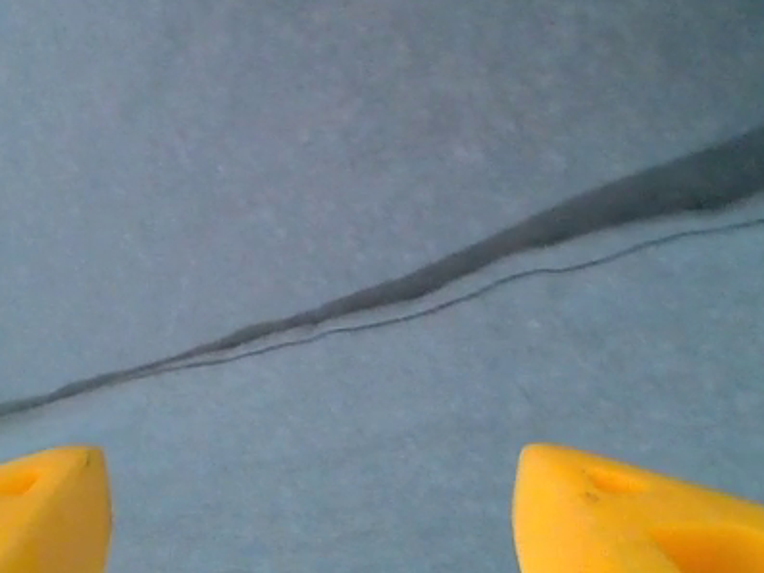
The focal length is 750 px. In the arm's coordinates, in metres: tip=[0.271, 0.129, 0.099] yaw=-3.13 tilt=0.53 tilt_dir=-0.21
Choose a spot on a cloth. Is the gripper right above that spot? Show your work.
Cloth: at (457, 281)
Going straight down, the gripper lands at: (506, 246)
Error right in the picture ≈ -0.010 m
Error up in the picture ≈ -0.011 m
Picture right, in the arm's axes = (cos(yaw), sin(yaw)) = (cos(-3.13), sin(-3.13)) = (-1.000, -0.012)
Picture up, in the arm's axes = (-sin(yaw), cos(yaw)) = (0.012, -1.000)
Move = error right × picture right + error up × picture up = -0.010 × (-1.000, -0.012) + (-0.011) × (0.012, -1.000) = (0.010, 0.011) m
Goal = tip + move = (0.271, 0.129) + (0.010, 0.011) = (0.281, 0.140) m
Length of the move = √(0.010² + 0.011²) = 0.015 m
Lined up (within 0.02 m)? 0.015 < 0.02, so yes
